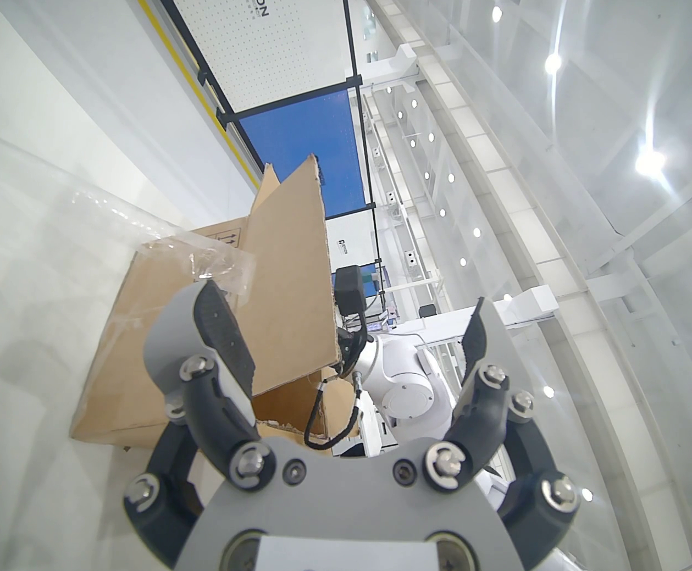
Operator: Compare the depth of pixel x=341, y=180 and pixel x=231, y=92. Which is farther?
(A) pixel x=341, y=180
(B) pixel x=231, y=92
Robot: A
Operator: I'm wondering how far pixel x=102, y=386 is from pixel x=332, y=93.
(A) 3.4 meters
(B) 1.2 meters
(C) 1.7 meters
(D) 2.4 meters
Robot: D
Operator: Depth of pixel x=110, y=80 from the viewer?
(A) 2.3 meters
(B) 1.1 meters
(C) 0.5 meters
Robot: B
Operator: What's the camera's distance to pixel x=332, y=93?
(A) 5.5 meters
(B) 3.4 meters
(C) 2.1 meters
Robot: C
